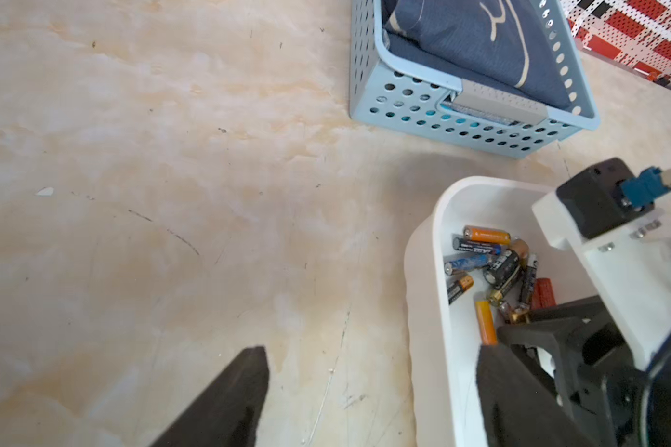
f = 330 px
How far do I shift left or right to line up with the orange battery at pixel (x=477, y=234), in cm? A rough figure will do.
9 centimeters right
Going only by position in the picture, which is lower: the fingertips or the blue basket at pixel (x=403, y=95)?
the fingertips
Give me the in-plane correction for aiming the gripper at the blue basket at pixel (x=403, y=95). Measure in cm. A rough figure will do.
2 centimeters right, 3 centimeters up
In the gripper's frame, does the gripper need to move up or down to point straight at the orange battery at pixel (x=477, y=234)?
down
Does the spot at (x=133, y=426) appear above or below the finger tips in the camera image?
below
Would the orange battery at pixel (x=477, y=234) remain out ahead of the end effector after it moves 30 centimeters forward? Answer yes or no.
no
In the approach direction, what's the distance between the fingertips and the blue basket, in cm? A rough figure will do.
19 centimeters
